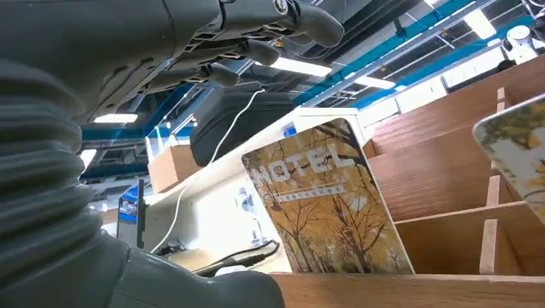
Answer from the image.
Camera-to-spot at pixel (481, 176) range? 14.4 centimetres.
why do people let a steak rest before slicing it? resting helps the meat hold onto its juices so fewer run out when you cut it.
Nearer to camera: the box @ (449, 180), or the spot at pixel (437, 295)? The spot at pixel (437, 295).
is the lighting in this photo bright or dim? it's fairly bright, with several white lights glowing on the ceiling.
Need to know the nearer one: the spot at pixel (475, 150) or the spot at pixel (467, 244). The spot at pixel (467, 244).
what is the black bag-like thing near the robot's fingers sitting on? it's sitting on top of the white shelf.
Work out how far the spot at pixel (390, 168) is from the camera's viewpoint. 18.1 centimetres.
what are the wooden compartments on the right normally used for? they're normally used for holding and sorting things like books or notebooks.
